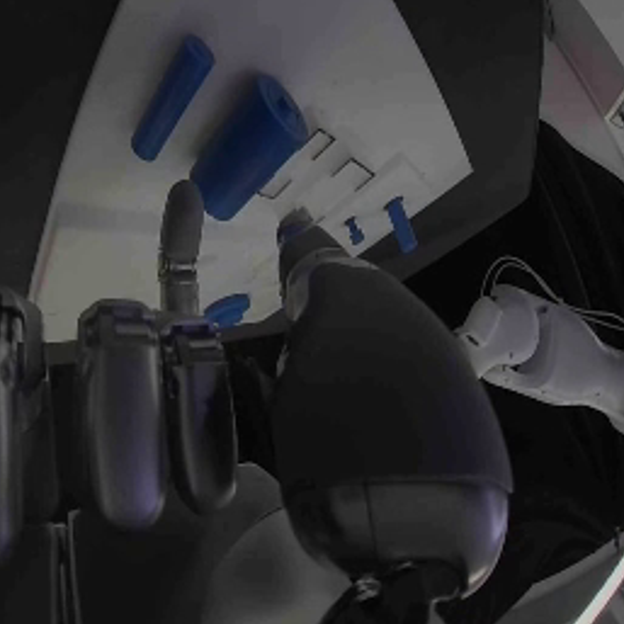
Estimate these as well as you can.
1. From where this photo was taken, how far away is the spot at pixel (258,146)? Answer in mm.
It's 131 mm away.
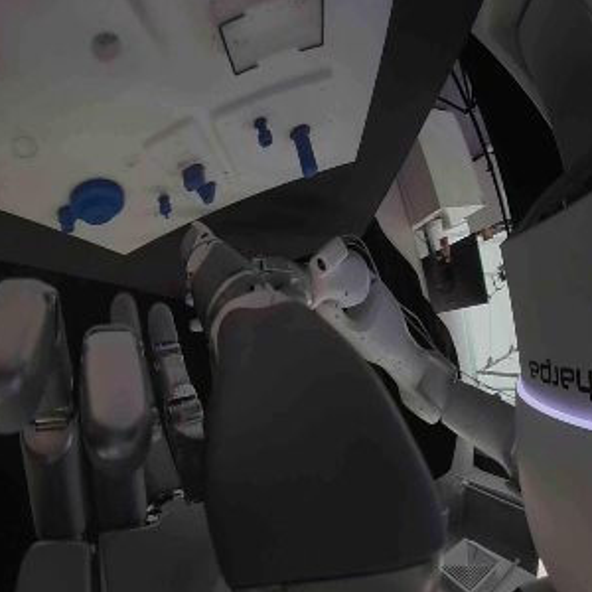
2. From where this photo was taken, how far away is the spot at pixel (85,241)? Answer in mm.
It's 302 mm away.
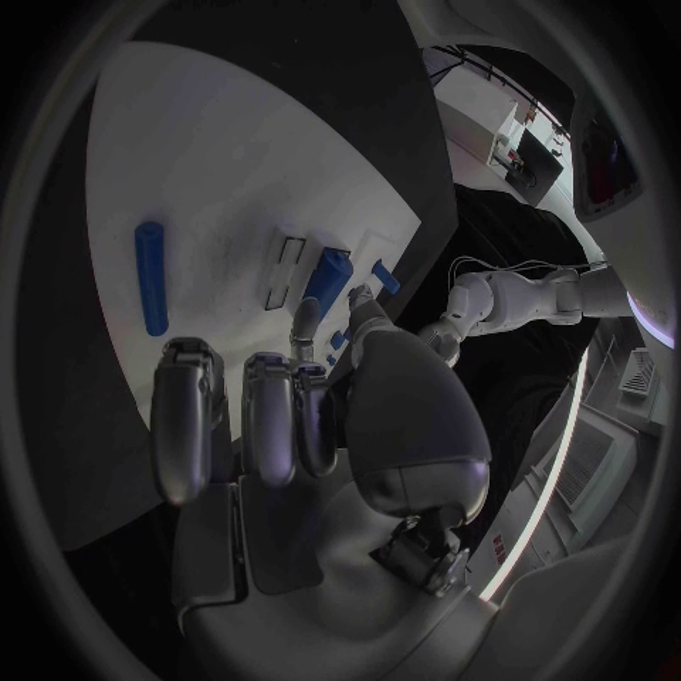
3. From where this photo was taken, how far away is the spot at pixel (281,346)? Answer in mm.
It's 216 mm away.
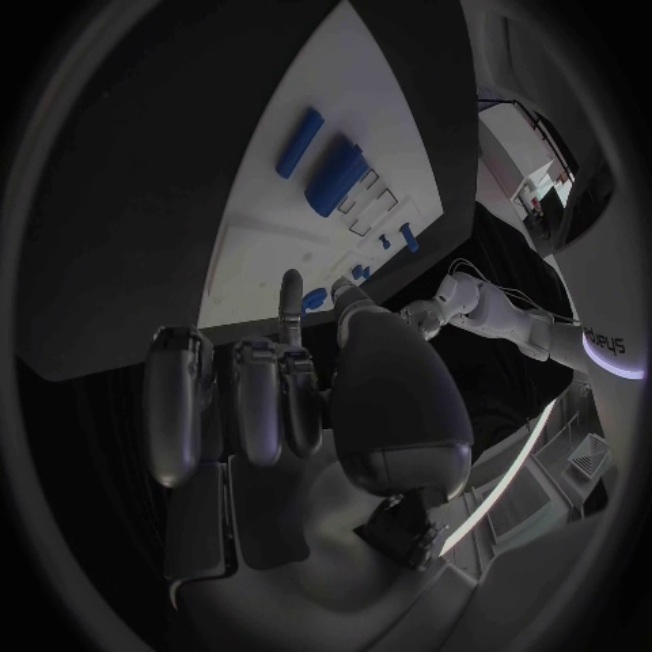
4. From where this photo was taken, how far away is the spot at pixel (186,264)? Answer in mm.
It's 171 mm away.
